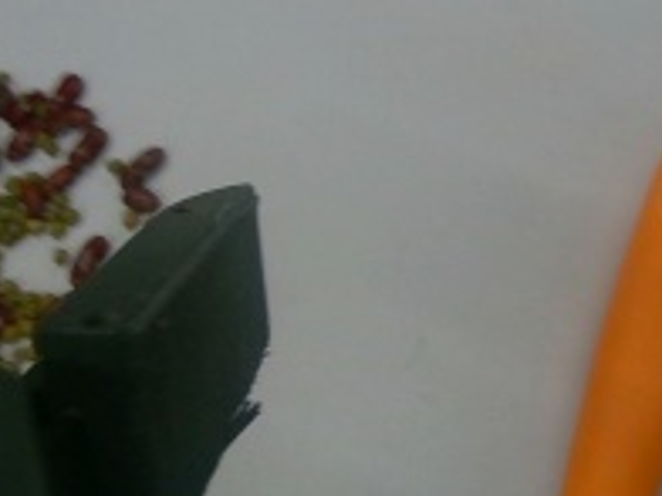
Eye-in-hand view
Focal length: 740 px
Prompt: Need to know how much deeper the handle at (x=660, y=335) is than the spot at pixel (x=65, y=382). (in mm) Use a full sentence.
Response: Compared with the spot at pixel (x=65, y=382), the handle at (x=660, y=335) is farther from the lens by 76 mm.

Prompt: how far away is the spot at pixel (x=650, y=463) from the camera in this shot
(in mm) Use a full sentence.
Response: The estimated depth of the spot at pixel (x=650, y=463) from the camera is 144 mm.

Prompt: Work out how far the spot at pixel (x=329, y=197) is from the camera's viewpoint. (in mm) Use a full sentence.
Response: The spot at pixel (x=329, y=197) is at a depth of 209 mm.

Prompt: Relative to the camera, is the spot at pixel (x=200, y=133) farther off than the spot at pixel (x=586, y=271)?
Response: Yes.

